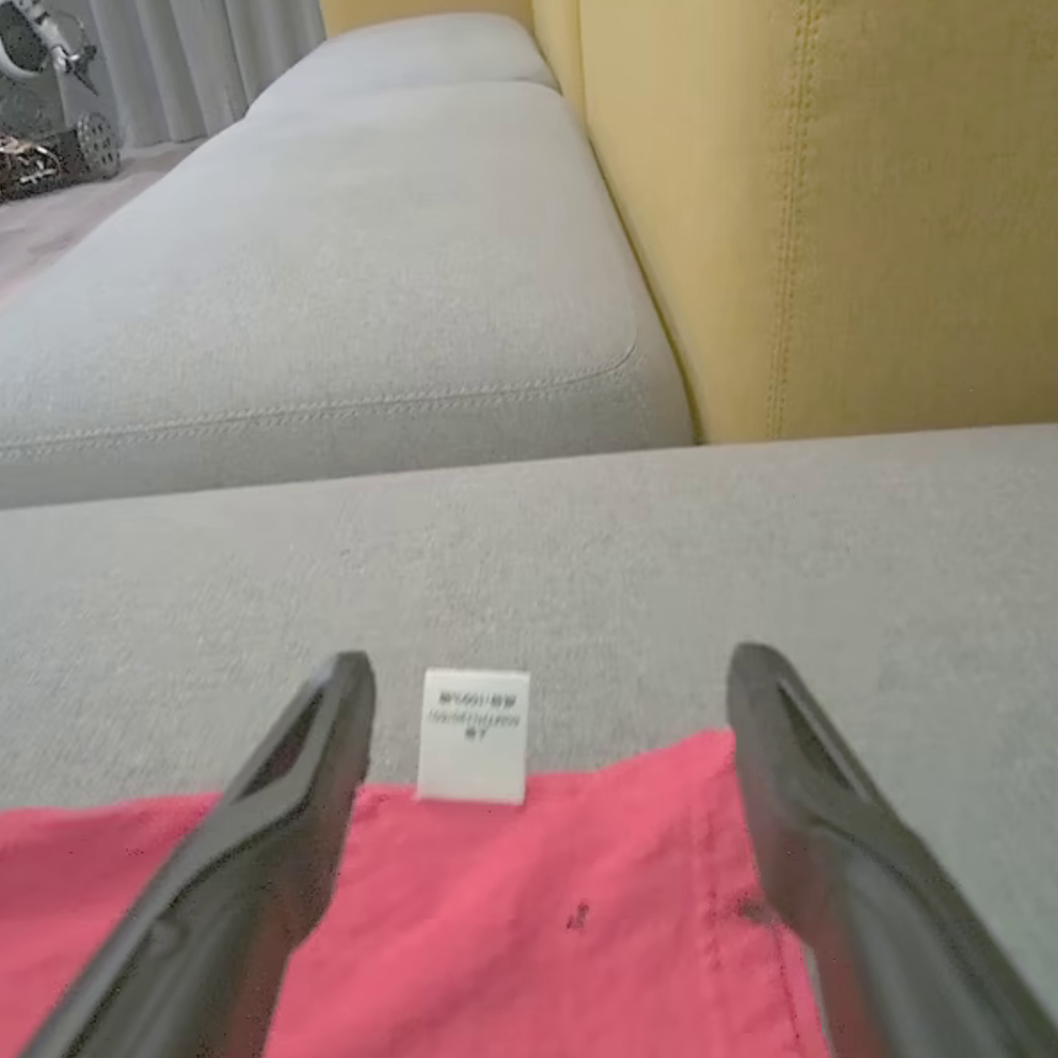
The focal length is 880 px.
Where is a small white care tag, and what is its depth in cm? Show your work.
Pixel: (475, 737)
Opposite edges: (470, 801), (476, 669)
Apparent size = sqrt((476 - 470)^2 + (801 - 669)^2) = 132 px
Actual size: about 3.2 cm
Distance from the camera = focal length * actual size / apparent size = 880 * 3.2 / 132 = 21.3 cm
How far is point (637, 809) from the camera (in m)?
0.207
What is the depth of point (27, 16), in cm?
272.6
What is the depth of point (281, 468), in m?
0.551
